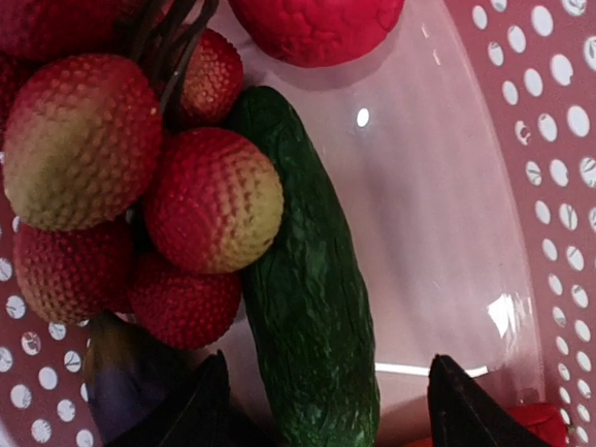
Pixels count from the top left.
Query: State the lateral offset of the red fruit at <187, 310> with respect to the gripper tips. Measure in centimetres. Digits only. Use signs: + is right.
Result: -4.0
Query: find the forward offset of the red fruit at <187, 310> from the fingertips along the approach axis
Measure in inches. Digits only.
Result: 0.2
